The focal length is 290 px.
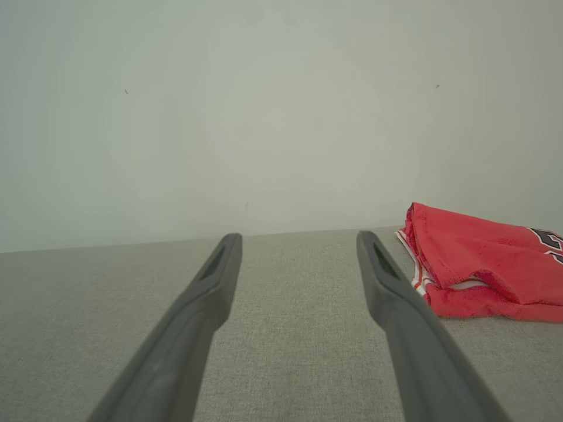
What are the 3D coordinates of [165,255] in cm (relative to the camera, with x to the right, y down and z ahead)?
(-16.8, 6.6, 43.3)

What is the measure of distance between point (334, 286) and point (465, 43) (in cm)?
48.2

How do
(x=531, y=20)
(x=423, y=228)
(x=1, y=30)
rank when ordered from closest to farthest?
(x=423, y=228) < (x=531, y=20) < (x=1, y=30)

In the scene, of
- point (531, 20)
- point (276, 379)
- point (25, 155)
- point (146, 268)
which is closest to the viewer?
point (276, 379)

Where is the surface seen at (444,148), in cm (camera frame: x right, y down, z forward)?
(31.4, -12.1, 53.0)

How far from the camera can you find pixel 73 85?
59.1 centimetres

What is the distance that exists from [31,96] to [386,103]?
2.264 ft

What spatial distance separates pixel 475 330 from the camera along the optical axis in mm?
226

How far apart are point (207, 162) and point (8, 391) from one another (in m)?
0.450

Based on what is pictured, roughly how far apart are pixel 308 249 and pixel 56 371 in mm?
289

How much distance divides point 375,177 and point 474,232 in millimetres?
271

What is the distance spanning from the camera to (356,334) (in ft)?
0.791

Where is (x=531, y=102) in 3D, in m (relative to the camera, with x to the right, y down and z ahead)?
(0.454, -0.201, 0.483)

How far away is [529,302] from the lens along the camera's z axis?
0.233 metres

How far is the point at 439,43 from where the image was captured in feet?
1.582

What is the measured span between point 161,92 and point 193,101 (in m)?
0.061

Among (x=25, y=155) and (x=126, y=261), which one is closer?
(x=126, y=261)

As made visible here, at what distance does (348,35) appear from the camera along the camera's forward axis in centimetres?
50.0

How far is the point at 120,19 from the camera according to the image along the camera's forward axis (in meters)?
0.544

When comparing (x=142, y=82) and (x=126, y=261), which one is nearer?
(x=126, y=261)

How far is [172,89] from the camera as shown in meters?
0.568

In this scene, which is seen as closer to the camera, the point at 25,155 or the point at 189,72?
the point at 189,72

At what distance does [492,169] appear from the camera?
0.528m
